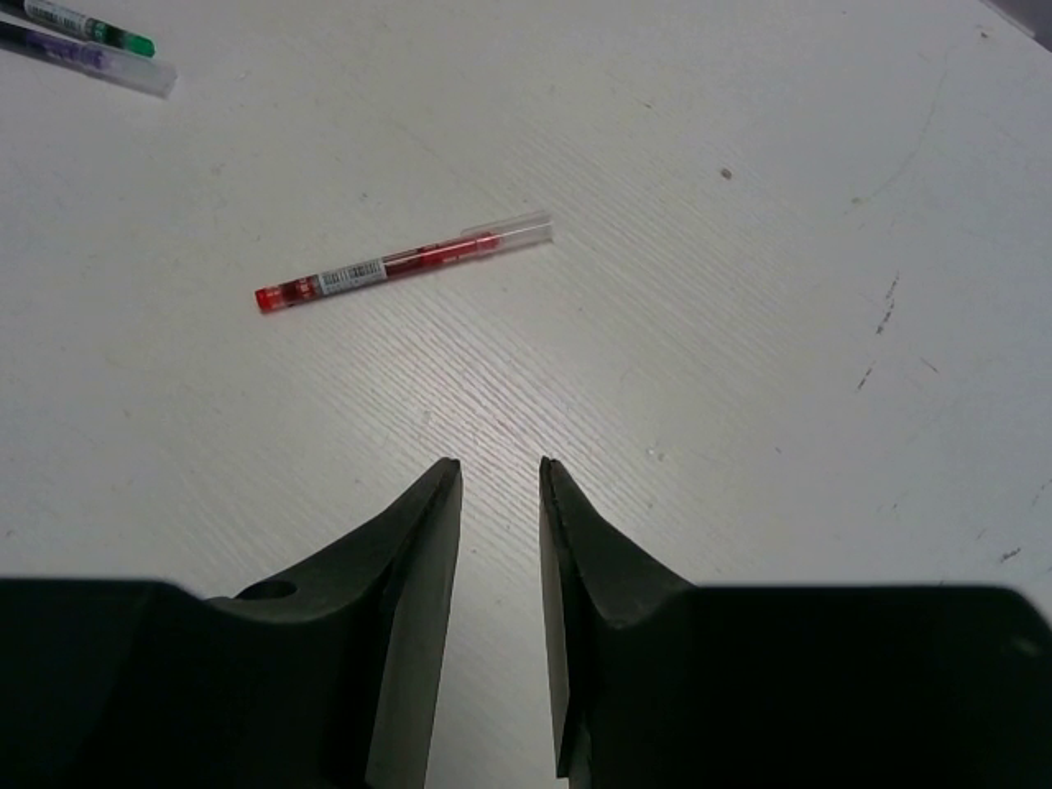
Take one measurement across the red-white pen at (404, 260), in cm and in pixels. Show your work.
True size ~ 14.2 cm
Edge pixels: (256, 299), (551, 223)
Size in the image = sqrt((551 - 256)**2 + (299 - 223)**2) = 305 px
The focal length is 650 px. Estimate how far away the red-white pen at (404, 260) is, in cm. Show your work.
Distance = focal length * true size / size in the image = 650 * 14.2 / 305 = 30.3 cm
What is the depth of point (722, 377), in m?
0.310
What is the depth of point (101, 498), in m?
0.262
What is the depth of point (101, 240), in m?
0.289
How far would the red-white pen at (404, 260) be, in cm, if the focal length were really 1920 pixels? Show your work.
Distance = focal length * true size / size in the image = 1920 * 14.2 / 305 = 89.4 cm
